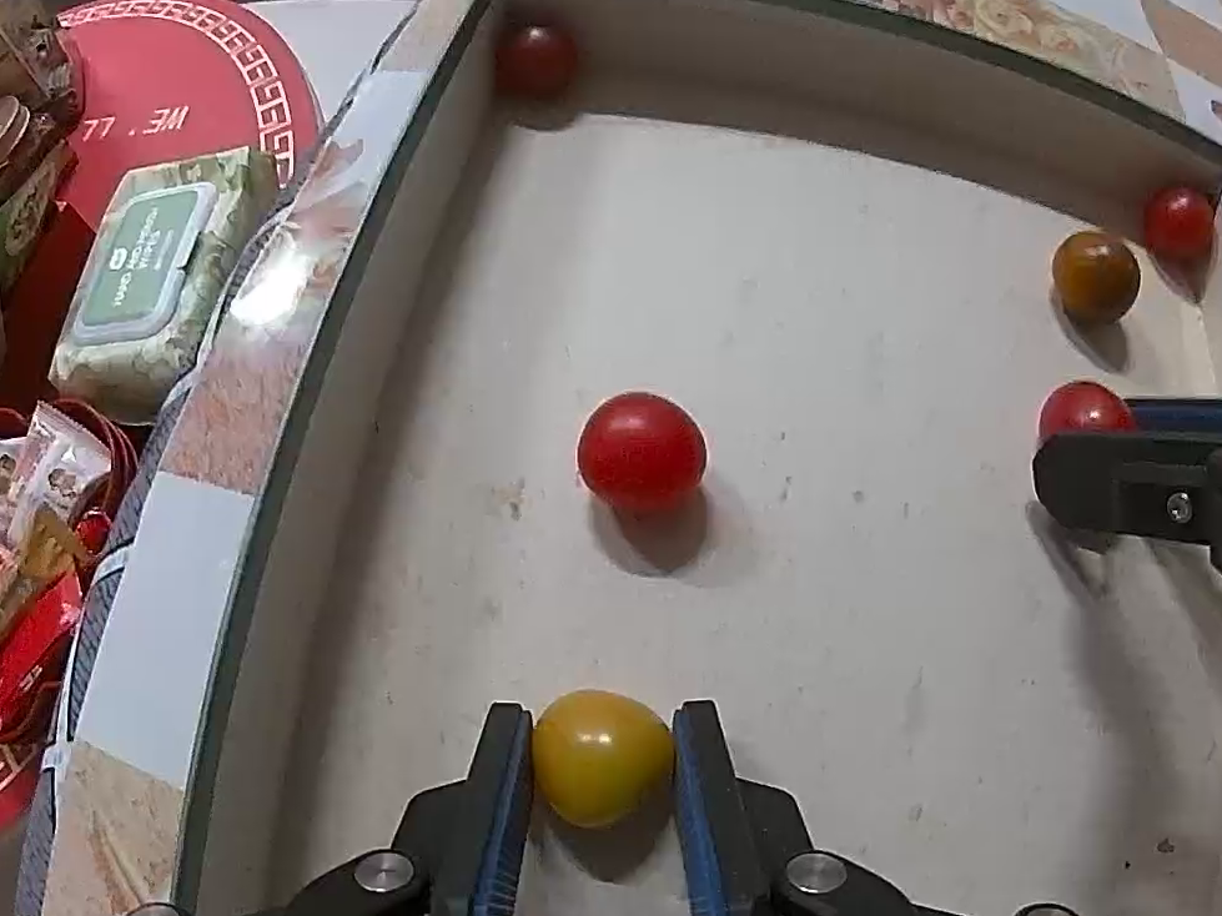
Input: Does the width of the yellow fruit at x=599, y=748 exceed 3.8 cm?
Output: No
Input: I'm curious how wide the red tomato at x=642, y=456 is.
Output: 2.1 cm
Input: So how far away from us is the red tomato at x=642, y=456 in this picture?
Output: 12.7 cm
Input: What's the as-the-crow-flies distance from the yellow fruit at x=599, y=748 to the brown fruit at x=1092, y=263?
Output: 15.1 cm
